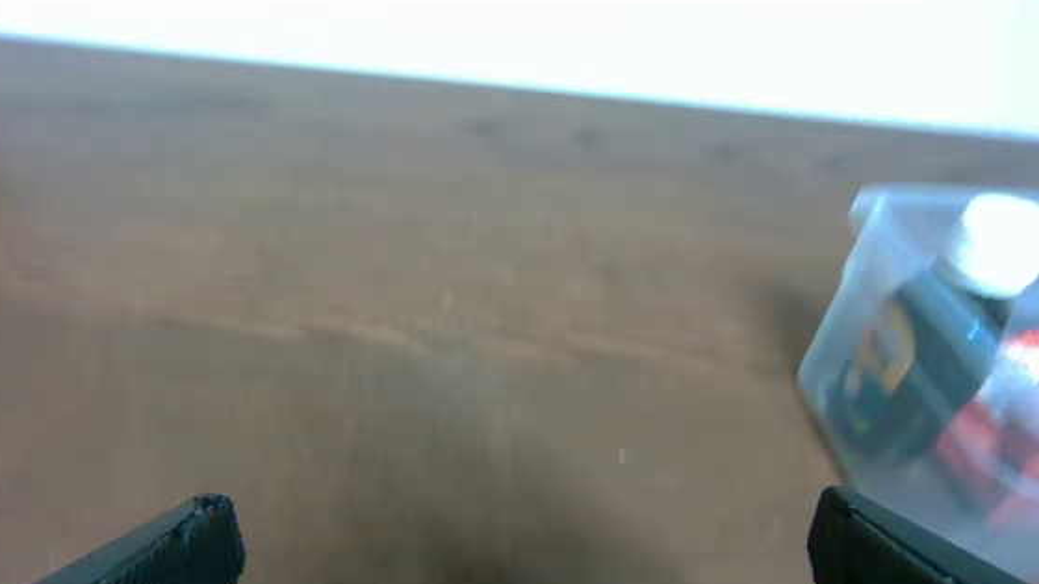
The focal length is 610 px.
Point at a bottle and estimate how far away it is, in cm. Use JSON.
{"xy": [911, 375], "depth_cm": 22.2}
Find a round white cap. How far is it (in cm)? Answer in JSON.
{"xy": [1008, 232], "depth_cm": 20.5}
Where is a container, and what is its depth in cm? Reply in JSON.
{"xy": [986, 473], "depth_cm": 19.5}
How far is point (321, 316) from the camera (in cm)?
31.0
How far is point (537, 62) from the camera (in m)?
0.548
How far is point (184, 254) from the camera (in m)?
0.337
